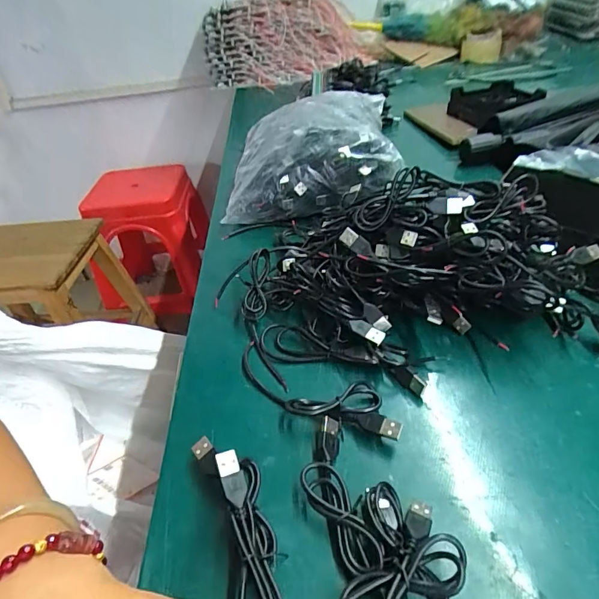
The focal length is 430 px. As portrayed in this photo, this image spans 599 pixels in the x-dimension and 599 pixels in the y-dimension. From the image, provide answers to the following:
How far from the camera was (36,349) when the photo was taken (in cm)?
57.4

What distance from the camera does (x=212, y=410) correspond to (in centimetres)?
32.4

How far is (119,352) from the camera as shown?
25.06 inches

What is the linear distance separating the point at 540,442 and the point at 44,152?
1605 mm

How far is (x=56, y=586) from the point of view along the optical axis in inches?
6.65

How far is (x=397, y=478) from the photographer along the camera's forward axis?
0.283m

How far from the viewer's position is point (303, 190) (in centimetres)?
52.0

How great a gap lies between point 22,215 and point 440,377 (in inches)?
65.33

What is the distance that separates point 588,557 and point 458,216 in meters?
0.259

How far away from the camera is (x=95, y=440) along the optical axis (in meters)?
0.629

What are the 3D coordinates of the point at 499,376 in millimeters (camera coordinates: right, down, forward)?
(161, 62, 347)

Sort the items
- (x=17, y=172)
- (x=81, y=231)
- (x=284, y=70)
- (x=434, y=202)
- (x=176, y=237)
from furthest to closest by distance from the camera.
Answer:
1. (x=17, y=172)
2. (x=176, y=237)
3. (x=284, y=70)
4. (x=81, y=231)
5. (x=434, y=202)

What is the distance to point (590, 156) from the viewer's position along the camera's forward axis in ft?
1.599

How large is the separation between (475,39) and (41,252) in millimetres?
1215

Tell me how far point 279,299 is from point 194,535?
0.697 feet

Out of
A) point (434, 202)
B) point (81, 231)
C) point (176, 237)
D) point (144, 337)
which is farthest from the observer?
point (176, 237)

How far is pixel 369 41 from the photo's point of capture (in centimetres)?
127.2

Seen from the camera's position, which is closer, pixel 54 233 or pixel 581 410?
pixel 581 410

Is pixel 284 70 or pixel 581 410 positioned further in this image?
pixel 284 70

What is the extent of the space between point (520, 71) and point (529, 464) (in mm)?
1082

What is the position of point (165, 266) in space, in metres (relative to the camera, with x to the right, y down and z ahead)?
(-0.534, -0.133, 1.710)

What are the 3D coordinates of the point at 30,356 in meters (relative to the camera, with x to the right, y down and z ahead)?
(-0.360, 0.077, 0.574)

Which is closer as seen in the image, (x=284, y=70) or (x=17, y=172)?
(x=284, y=70)
